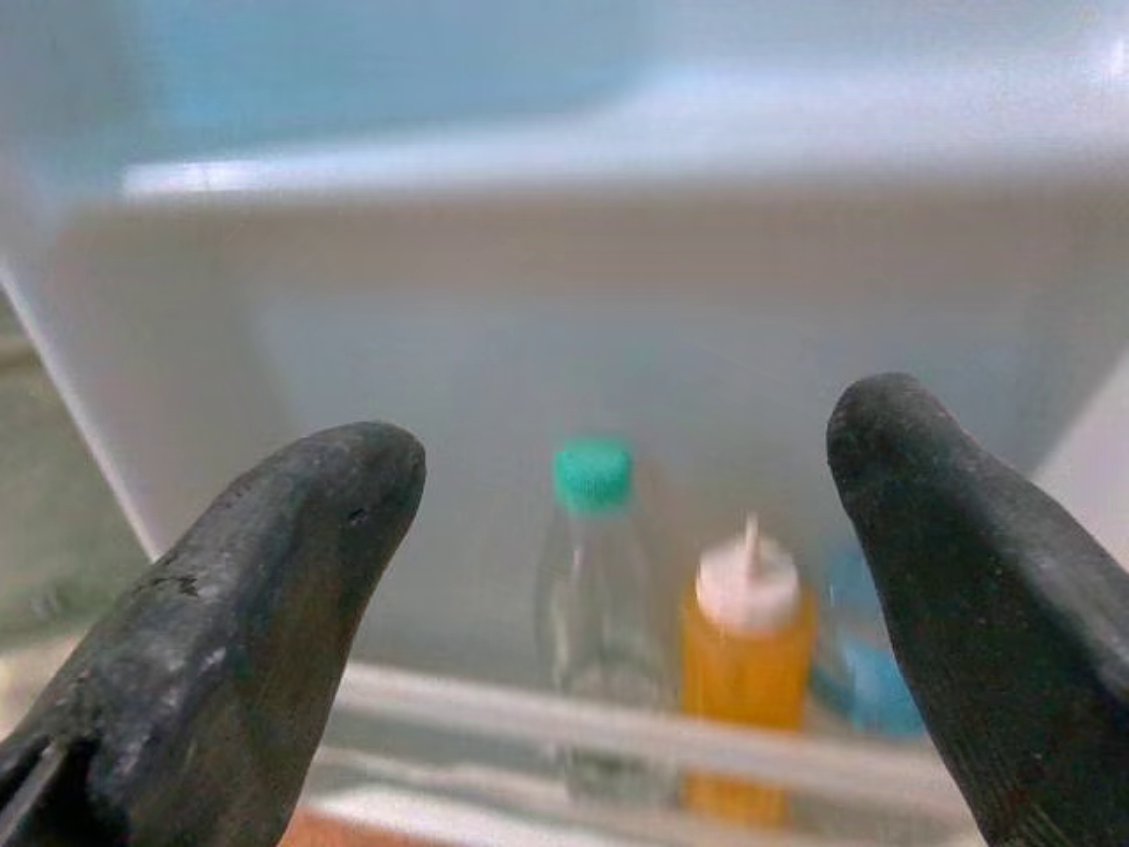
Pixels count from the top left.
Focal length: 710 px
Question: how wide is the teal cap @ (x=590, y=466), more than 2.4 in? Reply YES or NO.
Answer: NO

